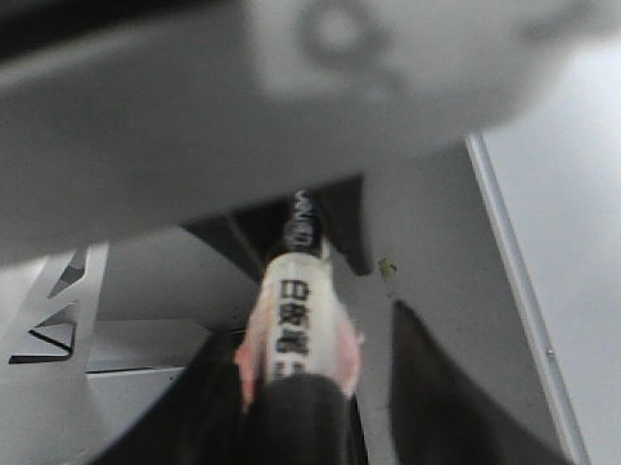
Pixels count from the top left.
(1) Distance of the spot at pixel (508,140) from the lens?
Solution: About 43 centimeters.
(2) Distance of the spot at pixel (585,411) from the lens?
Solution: About 37 centimeters.
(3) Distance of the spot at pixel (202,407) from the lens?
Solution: About 9 centimeters.
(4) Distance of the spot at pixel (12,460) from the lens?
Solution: About 51 centimeters.
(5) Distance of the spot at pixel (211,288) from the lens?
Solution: About 125 centimeters.
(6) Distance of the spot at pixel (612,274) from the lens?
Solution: About 35 centimeters.
